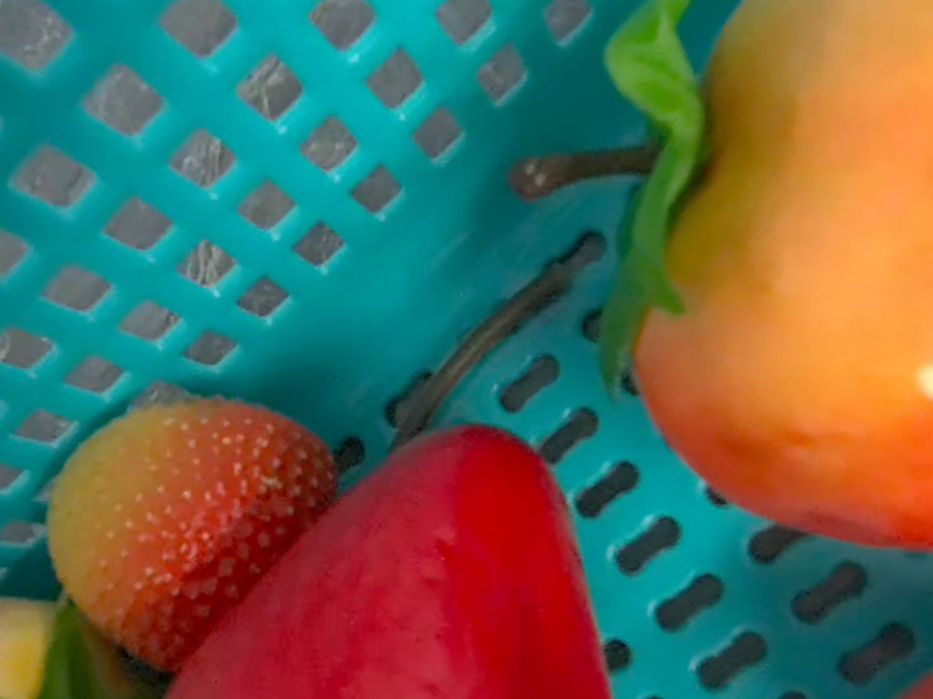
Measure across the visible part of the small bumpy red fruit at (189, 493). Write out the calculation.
True size: about 3.5 cm
Endpoints: (82, 610), (266, 410)
Size in the image = sqrt((266 - 82)^2 + (610 - 410)^2) = 272 px
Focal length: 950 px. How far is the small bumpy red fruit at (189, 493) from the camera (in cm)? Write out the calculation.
Distance = focal length * true size / size in the image = 950 * 3.5 / 272 = 12.2 cm
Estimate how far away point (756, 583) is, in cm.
12.8
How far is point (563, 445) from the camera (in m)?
0.139
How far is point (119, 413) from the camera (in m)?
0.134
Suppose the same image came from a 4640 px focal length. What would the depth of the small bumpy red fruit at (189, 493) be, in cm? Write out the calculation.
Distance = focal length * true size / size in the image = 4640 * 3.5 / 272 = 59.7 cm
